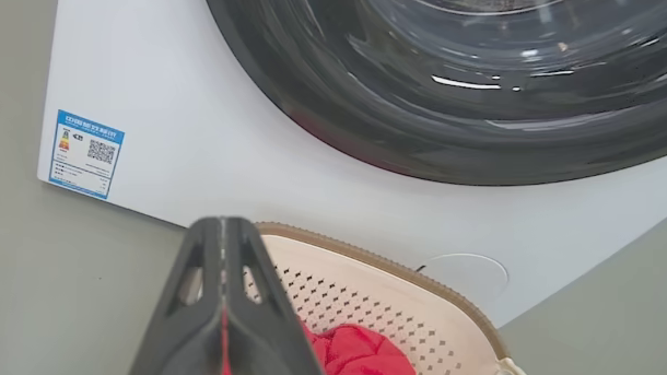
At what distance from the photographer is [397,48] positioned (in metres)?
0.42

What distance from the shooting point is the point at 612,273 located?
2.972 feet

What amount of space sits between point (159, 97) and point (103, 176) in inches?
5.21

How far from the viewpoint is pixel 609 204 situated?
0.55 metres

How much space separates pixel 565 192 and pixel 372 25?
25.5cm

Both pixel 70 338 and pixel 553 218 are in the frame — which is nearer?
pixel 70 338

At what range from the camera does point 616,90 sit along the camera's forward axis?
443 millimetres

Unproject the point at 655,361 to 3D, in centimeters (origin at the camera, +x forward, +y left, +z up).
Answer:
(82.4, -43.6, -23.8)

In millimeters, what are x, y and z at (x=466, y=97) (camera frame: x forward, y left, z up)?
(446, -103, 73)

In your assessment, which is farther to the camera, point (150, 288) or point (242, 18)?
point (150, 288)

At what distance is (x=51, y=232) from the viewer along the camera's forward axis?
518 mm

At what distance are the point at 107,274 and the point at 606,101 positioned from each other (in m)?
0.47

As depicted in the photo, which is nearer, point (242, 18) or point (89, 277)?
point (242, 18)

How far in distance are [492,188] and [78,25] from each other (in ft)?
1.31

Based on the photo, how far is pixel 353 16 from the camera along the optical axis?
40.4 centimetres

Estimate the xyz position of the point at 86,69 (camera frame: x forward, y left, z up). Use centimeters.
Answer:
(42.9, 21.5, 10.4)

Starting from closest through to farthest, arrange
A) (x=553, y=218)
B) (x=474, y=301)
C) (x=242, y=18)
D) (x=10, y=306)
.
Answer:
1. (x=242, y=18)
2. (x=10, y=306)
3. (x=553, y=218)
4. (x=474, y=301)

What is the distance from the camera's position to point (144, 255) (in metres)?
0.55

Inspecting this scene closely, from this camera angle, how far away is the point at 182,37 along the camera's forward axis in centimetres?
40.8

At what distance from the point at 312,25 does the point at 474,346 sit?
13.27 inches

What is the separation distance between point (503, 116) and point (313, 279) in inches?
8.56

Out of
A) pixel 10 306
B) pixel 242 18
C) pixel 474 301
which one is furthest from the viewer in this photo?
pixel 474 301

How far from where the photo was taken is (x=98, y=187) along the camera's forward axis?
1.763ft
